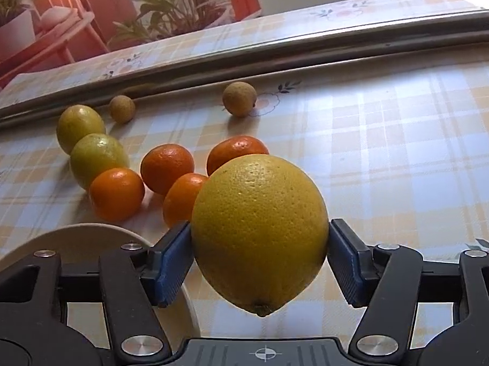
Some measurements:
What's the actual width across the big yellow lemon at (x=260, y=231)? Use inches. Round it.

about 2 in

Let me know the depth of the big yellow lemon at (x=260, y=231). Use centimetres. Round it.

about 12 cm

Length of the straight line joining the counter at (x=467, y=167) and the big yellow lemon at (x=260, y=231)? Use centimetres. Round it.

about 16 cm

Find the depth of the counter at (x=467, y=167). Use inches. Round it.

about 8 in

